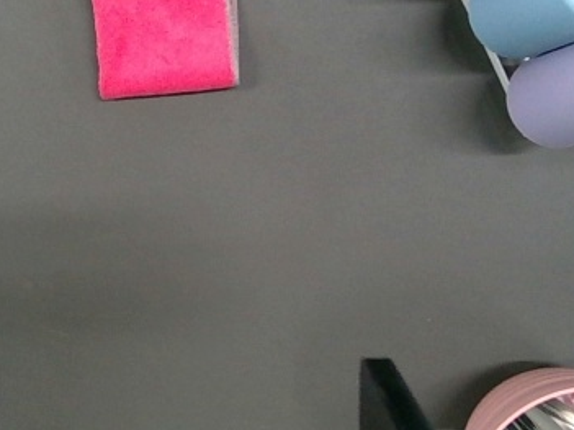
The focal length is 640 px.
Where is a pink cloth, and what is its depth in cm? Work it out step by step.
Location: (165, 23)
Edges: (95, 28), (237, 15)
Apparent span = sqrt((237 - 95)^2 + (28 - 15)^2) = 143 px
Real span ≈ 12.1 cm
Distance from the camera = focal length * real span / apparent span = 640 * 12.1 / 143 = 54.2 cm
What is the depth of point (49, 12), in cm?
55.4
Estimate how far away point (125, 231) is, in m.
0.59
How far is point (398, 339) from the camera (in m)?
0.61
